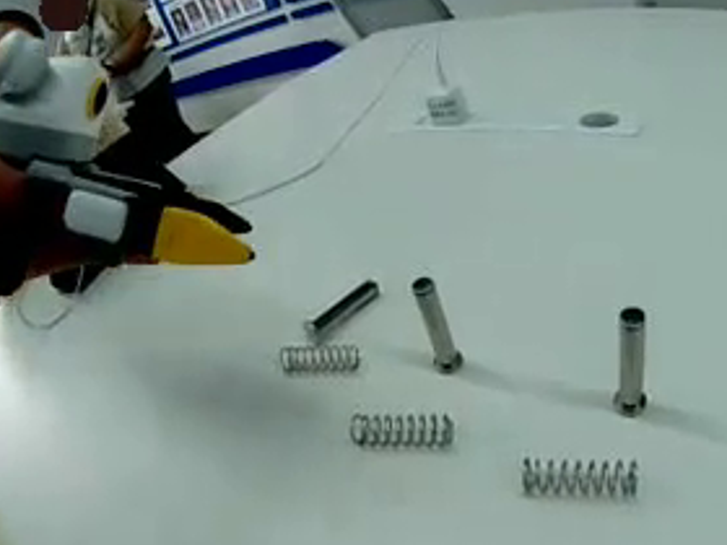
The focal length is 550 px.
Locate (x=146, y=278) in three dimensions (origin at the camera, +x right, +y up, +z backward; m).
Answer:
(-0.227, -0.004, -0.543)

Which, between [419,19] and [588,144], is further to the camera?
[419,19]

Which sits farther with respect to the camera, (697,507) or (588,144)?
(588,144)

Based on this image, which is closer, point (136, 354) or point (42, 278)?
point (136, 354)

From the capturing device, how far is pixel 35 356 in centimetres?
50.3

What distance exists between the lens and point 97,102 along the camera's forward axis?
0.951ft

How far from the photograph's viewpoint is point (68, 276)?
1.948 ft

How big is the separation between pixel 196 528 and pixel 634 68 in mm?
673

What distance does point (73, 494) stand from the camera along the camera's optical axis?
314mm

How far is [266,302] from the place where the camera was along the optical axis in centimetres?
42.2

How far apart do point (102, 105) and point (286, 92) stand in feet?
2.46

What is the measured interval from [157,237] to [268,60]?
3259 millimetres

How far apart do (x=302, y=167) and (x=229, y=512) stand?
446 millimetres

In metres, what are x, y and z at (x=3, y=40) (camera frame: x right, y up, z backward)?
(-0.199, 0.135, -0.237)

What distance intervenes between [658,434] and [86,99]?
0.35m

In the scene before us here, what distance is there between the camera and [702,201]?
1.129 ft

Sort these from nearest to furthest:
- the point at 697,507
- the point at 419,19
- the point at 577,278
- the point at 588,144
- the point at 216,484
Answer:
the point at 697,507
the point at 216,484
the point at 577,278
the point at 588,144
the point at 419,19

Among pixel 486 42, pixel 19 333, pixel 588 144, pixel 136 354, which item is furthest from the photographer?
pixel 486 42

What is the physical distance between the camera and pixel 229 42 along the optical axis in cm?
325.8

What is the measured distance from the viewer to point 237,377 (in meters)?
0.36

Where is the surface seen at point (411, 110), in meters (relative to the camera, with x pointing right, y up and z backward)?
(0.060, 0.209, -0.679)

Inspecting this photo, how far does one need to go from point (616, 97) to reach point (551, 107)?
0.08 metres

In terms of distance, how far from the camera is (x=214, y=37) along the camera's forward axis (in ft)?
10.84
